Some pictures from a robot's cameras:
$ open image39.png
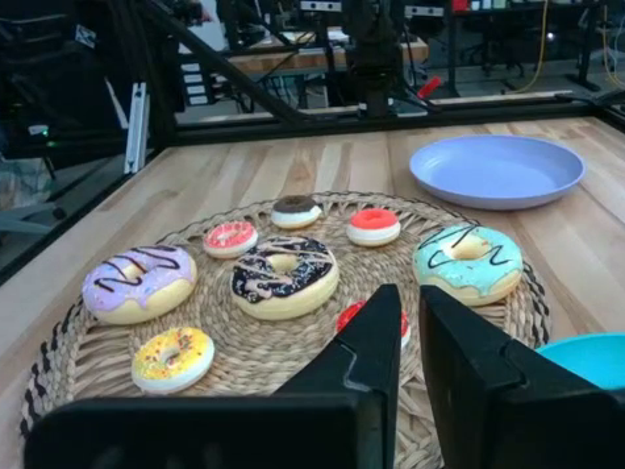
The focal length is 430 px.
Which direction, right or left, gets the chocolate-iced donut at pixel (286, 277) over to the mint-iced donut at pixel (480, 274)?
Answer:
Right
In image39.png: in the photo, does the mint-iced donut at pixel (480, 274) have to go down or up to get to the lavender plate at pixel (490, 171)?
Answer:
Up
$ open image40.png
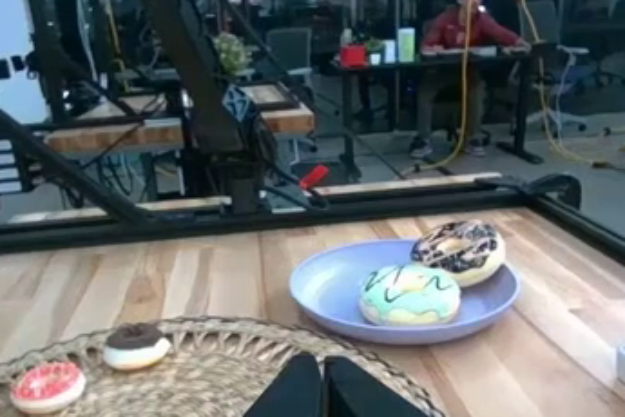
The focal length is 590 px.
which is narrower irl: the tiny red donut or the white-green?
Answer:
The tiny red donut
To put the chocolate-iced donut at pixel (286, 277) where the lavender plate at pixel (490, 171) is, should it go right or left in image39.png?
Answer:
Right
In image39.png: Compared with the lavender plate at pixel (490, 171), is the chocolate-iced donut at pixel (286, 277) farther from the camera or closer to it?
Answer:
Closer
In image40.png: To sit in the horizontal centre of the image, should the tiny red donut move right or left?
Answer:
Right
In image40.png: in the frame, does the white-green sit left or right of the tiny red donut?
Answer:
Right
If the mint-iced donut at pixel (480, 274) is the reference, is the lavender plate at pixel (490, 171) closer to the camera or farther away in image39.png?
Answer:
Farther
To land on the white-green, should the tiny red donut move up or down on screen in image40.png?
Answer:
Up
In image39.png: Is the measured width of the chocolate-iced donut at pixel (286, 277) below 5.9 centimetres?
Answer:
No
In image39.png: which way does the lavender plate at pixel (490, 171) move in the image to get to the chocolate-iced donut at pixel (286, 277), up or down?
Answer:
Down
